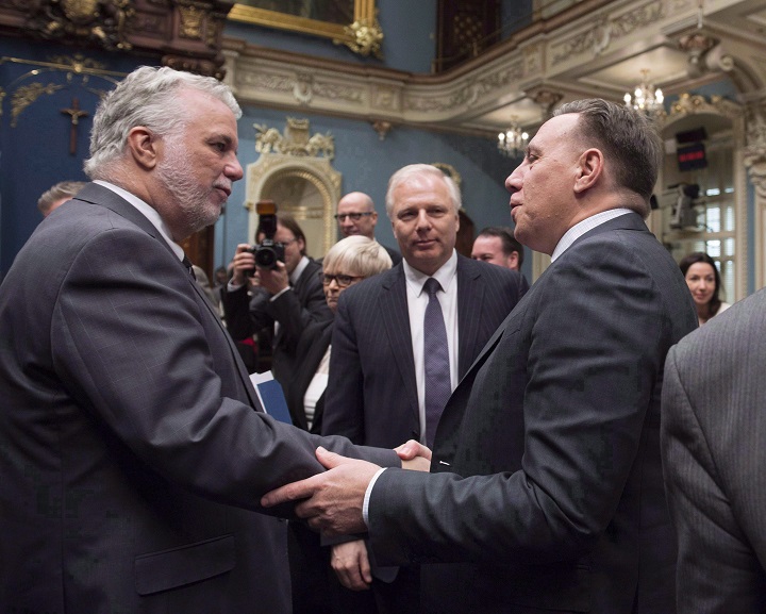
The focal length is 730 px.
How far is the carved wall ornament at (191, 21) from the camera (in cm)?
637.9
